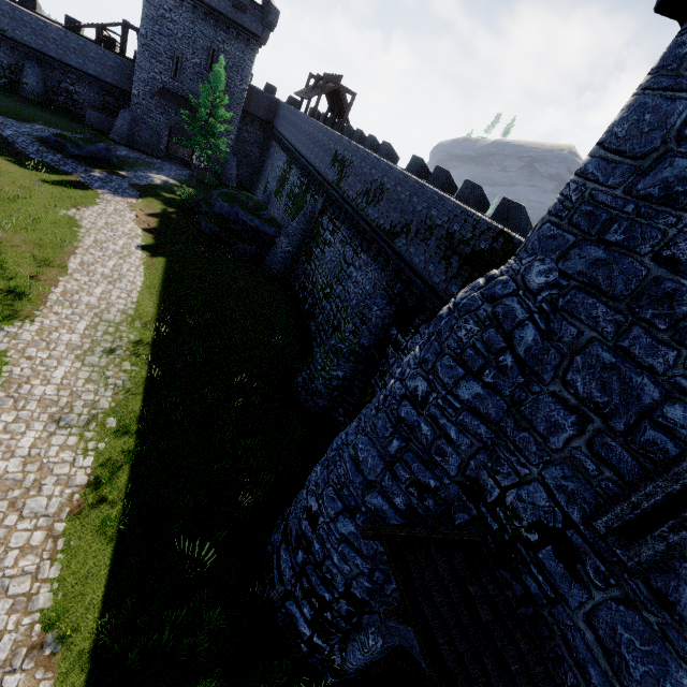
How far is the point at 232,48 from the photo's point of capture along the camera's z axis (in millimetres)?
33844

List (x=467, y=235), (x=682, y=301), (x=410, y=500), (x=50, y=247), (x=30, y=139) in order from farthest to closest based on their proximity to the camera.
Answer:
(x=30, y=139)
(x=50, y=247)
(x=467, y=235)
(x=410, y=500)
(x=682, y=301)

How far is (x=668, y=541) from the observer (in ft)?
12.1

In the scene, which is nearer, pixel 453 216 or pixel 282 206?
pixel 453 216

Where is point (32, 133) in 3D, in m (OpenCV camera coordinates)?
(-23.24, -15.69, 25.69)

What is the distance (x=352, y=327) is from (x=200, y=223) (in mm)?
19048

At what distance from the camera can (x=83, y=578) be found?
7703 millimetres

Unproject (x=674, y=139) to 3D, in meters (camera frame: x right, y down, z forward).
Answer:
(4.21, -2.60, 4.37)

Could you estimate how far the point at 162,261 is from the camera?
797 inches

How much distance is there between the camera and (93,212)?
2112 cm

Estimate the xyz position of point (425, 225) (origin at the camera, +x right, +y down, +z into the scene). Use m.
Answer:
(2.99, -4.27, 12.49)

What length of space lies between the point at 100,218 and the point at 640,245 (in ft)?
83.7

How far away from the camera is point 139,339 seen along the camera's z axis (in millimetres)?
14297

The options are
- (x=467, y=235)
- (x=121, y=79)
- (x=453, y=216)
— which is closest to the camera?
(x=467, y=235)

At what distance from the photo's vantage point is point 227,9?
31.7 meters

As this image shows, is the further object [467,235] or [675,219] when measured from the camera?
[467,235]

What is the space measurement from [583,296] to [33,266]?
64.4 feet

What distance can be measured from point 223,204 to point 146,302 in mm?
13804

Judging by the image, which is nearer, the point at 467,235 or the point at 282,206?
the point at 467,235

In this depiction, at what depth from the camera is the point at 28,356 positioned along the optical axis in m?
11.4

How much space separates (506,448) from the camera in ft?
18.3

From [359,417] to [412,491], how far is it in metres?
2.26

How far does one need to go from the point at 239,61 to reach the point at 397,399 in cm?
4204
